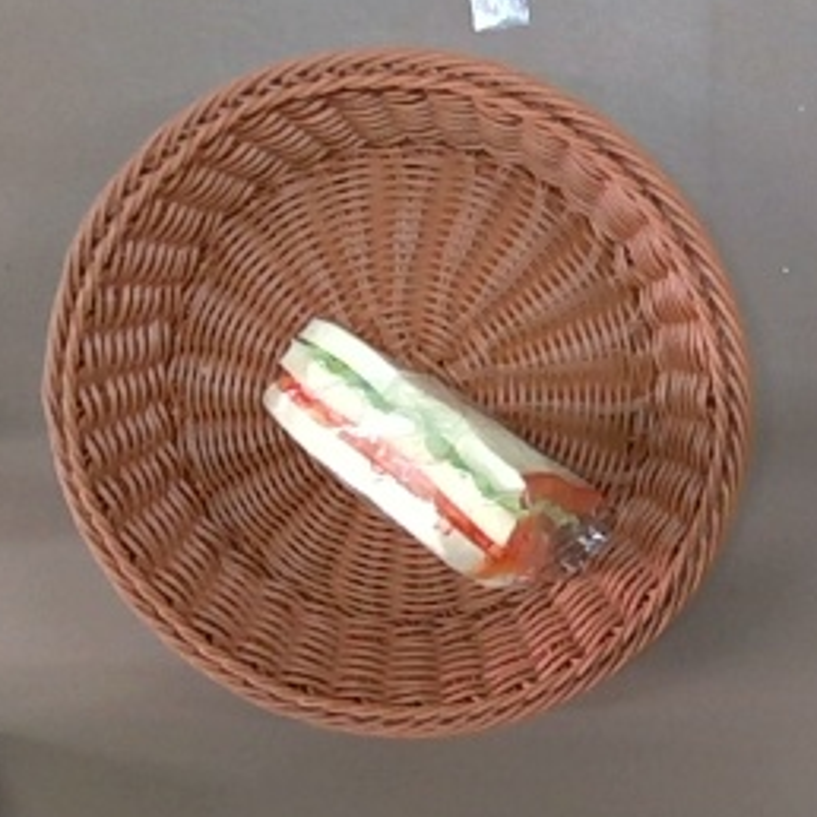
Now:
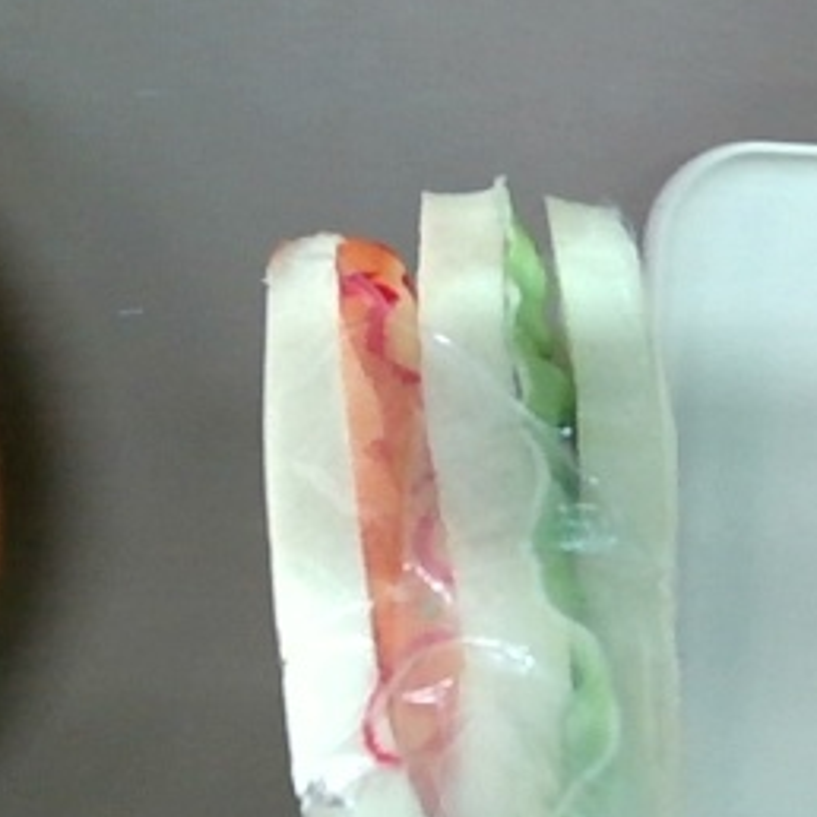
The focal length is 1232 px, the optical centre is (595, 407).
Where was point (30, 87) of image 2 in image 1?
[718, 110]
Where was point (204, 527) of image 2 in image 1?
out of view
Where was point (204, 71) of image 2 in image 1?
out of view
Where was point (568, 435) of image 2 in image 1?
out of view
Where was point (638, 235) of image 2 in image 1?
out of view
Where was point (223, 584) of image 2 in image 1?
out of view
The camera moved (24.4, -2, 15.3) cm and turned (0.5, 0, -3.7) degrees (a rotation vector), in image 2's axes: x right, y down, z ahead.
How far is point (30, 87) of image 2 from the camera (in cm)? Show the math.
Same point in image 1: (718, 110)
Lens distortion: small
Without the rotation = (718, 110) rotated by (-0.5, 0, 3.7) degrees = (736, 130)
Shift in x = 736 − 30 = 706 px
Pixels from centre = 736 − 595 = 141 px
Depth = (focal length × move right − pixels from centre × move ahead) ÷ shift = (1232 × 24.4 − 141 × 15.3) ÷ 706 = (30060.8 − 2157.3) ÷ 706 = 27903.5 ÷ 706 = 39.5 cm
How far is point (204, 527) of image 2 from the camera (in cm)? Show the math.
Same point in image 1: out of view, so can't triangulate
Depth by eye ≈ 42.1 cm
